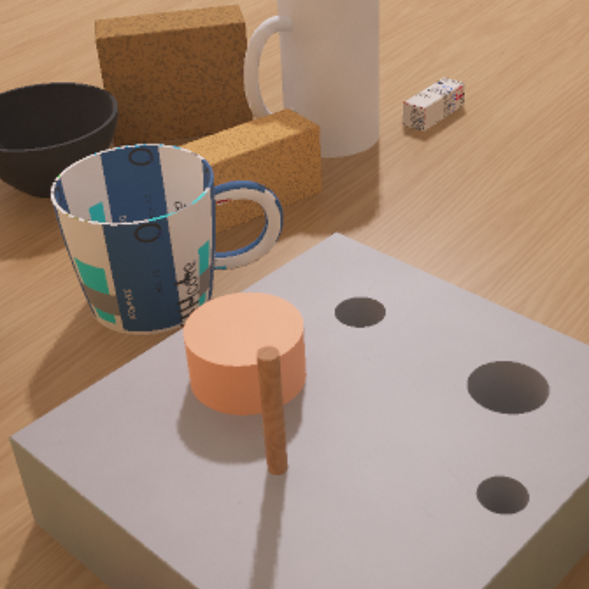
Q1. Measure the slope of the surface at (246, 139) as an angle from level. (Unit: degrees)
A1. 0 degrees

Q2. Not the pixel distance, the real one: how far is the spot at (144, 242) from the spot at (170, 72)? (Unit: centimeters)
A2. 24 cm

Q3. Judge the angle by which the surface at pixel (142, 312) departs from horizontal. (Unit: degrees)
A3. 81 degrees

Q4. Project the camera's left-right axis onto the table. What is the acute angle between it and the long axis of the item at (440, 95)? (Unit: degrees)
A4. 50 degrees

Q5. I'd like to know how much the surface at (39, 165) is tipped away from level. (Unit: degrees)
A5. 70 degrees

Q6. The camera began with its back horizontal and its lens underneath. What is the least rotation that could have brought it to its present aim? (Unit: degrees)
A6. 54 degrees

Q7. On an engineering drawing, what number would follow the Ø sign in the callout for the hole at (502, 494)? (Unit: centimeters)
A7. 2 cm

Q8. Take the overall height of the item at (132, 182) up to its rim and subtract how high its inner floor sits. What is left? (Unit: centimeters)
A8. 7 cm

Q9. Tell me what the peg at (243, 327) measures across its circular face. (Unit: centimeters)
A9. 5 cm

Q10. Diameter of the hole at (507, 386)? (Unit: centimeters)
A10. 3 cm

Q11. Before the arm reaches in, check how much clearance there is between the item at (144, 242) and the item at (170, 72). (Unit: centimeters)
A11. 15 cm

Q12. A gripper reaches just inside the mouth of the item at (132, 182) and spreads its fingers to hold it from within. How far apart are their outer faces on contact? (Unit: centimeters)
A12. 8 cm

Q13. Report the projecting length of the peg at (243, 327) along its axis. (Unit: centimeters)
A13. 3 cm

